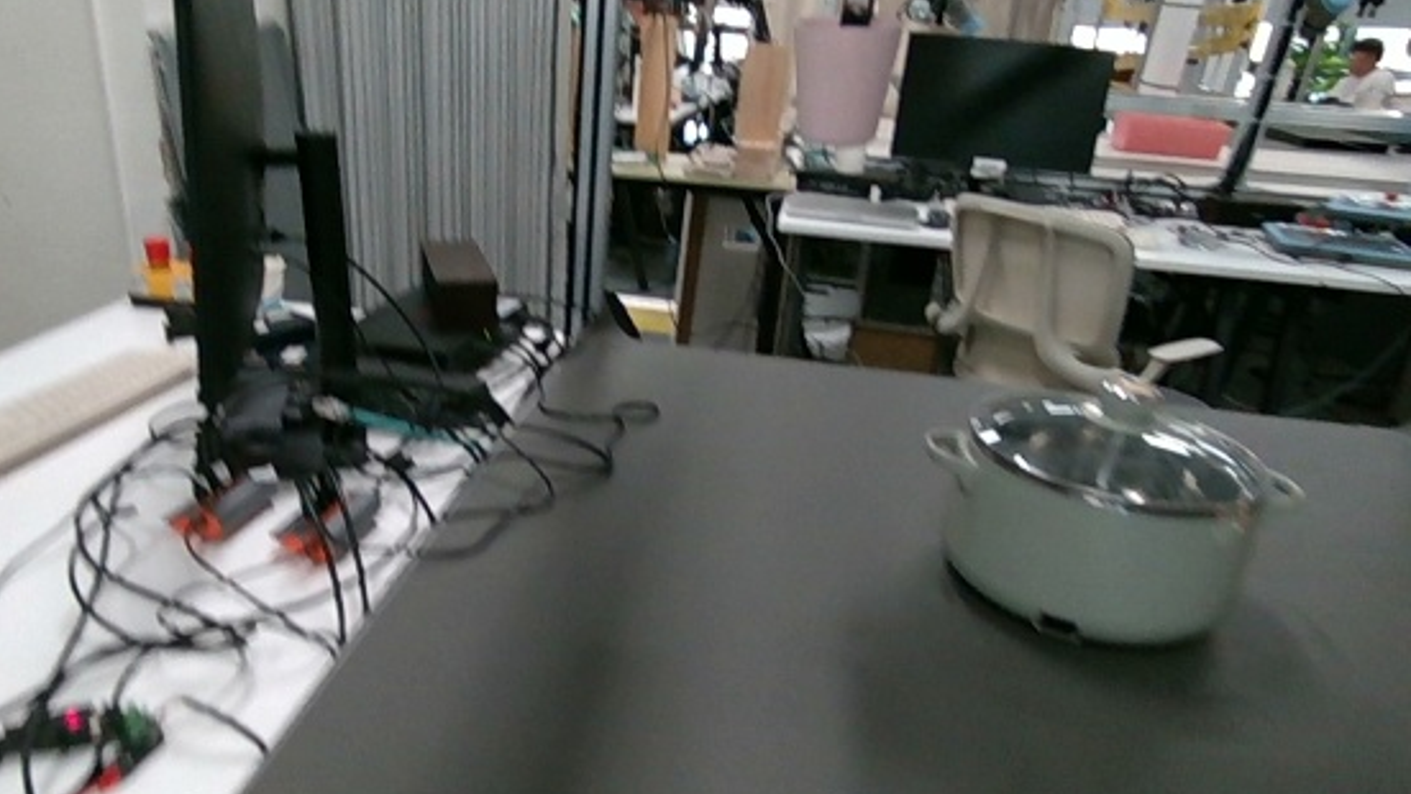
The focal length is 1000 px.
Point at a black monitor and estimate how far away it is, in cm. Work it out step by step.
Pixel: (1010, 101)
Opposite edges: (998, 157), (1008, 43)
Span in the image = sqrt((1008 - 998)**2 + (157 - 43)**2) = 114 px
Physical span ~ 28.9 cm
Distance = focal length * physical span / span in the image = 1000 * 28.9 / 114 = 253.5 cm
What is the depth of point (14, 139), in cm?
218.3
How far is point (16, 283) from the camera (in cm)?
234.2
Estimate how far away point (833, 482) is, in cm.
107.6
